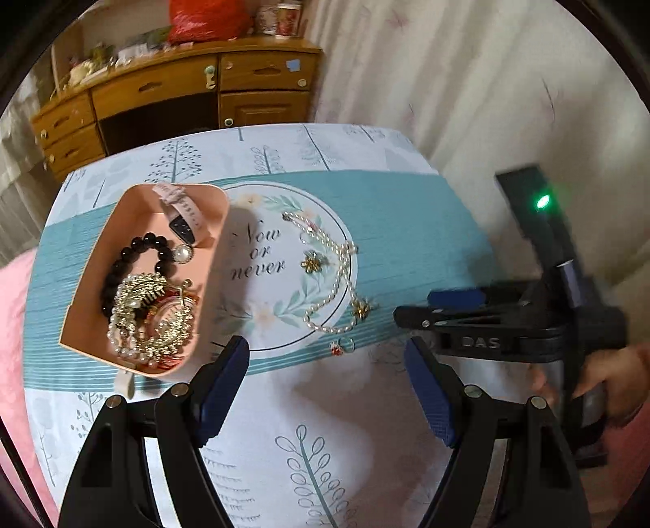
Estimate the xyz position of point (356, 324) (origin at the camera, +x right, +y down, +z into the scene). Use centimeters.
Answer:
(3.0, 4.4, 22.1)

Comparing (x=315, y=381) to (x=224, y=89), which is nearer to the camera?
(x=315, y=381)

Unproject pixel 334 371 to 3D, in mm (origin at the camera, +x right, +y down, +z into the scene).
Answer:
(9, 80, 197)

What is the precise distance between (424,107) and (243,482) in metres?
0.627

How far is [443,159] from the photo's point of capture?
1.291 feet

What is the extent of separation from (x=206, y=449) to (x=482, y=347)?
0.665 feet

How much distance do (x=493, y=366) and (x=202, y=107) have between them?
1.037 metres

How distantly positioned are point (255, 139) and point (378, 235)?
0.237 metres

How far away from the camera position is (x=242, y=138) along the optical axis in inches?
12.85

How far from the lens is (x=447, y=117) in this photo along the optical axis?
37.3 cm

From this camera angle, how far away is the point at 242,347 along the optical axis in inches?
4.18

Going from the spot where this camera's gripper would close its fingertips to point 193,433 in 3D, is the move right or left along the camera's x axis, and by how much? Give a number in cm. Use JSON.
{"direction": "left", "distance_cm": 4.0}

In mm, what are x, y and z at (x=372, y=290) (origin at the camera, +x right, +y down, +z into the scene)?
(48, 15, 242)

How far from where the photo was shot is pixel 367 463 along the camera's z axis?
6.36 inches

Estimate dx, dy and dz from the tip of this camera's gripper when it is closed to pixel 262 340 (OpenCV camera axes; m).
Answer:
(-0.050, 0.019, 0.068)

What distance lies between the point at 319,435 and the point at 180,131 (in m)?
1.013

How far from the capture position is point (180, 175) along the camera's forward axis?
0.879 feet

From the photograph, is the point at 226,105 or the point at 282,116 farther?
the point at 282,116

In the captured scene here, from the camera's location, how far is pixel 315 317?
21.8 cm

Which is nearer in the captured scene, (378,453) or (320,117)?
(378,453)

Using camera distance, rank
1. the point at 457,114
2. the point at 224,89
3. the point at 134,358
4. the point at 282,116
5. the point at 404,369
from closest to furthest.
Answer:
1. the point at 134,358
2. the point at 404,369
3. the point at 457,114
4. the point at 224,89
5. the point at 282,116

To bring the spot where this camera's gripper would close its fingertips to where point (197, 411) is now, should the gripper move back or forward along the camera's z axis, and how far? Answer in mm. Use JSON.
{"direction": "back", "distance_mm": 66}

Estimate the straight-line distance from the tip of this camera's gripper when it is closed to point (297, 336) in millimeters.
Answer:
80

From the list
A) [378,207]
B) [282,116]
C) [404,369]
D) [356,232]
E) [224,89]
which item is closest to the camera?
[404,369]

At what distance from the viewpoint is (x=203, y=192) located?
0.708 feet

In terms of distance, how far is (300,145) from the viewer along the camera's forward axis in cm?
34.2

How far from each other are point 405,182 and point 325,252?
0.194 metres
